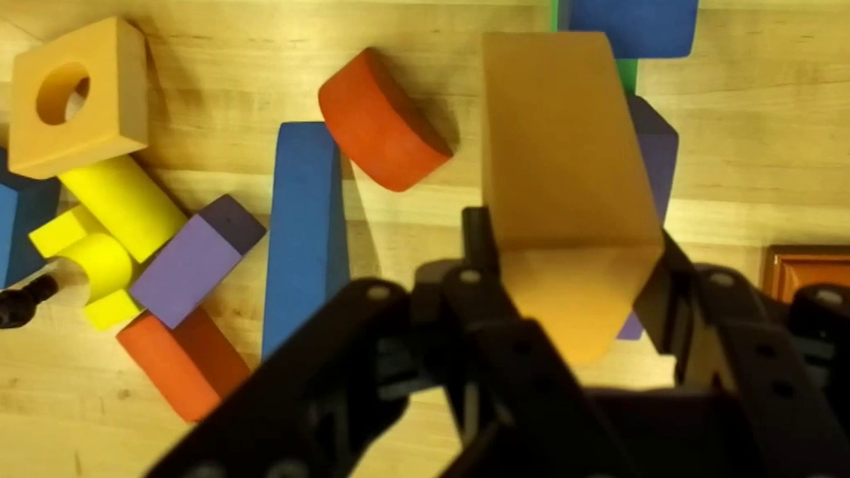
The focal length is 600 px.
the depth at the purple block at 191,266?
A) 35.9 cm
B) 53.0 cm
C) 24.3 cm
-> A
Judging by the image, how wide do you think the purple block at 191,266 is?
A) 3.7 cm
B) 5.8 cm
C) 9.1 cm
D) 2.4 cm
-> A
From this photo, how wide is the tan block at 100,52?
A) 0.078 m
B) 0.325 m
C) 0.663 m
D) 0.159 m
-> A
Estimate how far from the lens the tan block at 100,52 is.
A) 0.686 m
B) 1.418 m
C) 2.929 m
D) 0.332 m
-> D
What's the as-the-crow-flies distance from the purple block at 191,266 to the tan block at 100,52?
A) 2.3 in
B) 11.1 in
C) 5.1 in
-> C
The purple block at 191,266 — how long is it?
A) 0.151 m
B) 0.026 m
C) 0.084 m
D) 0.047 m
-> C
